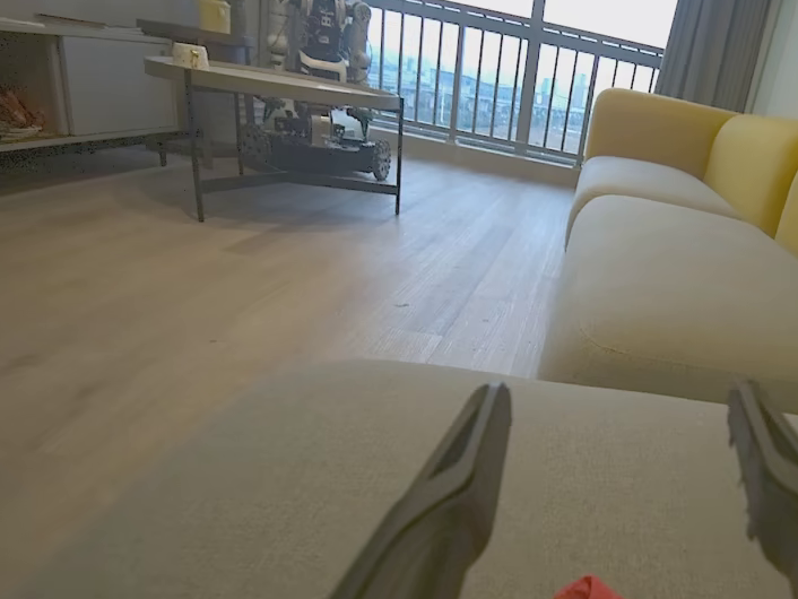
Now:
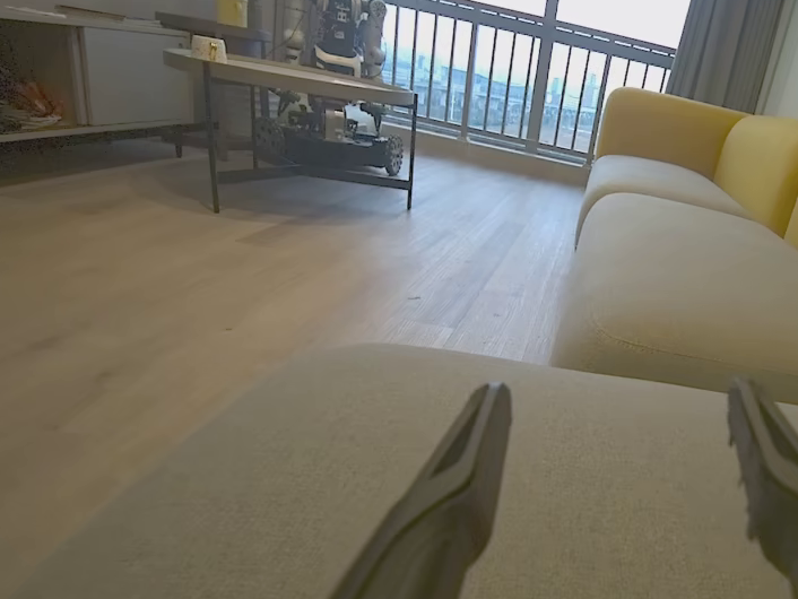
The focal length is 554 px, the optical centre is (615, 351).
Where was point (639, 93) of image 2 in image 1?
[627, 93]
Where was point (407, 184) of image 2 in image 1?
[395, 189]
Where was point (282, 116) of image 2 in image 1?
[267, 123]
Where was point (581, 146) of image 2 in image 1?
[571, 147]
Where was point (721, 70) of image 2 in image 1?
[710, 69]
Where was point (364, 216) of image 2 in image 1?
[351, 222]
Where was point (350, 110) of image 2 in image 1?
[337, 115]
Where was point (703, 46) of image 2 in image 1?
[691, 46]
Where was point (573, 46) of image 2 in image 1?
[561, 47]
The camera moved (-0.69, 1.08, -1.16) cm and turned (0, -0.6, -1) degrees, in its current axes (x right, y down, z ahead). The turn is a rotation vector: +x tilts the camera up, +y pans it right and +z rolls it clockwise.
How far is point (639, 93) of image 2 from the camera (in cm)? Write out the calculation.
Match in image 1: (627, 93)
Lens distortion: small
With the camera's turn undone = (627, 93) rotated by (0, 0.6, 1) degrees = (637, 93)
Shift in x = 637 - 639 = -2 px, too small to triangulate
Depth by eye ~ 278.1 cm
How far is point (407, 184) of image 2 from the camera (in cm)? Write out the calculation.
Match in image 1: (395, 189)
Lens distortion: small
With the camera's turn undone = (395, 189) rotated by (0, 0.6, 1) degrees = (405, 186)
Shift in x = 405 - 407 = -2 px, too small to triangulate
Depth by eye ~ 229.6 cm
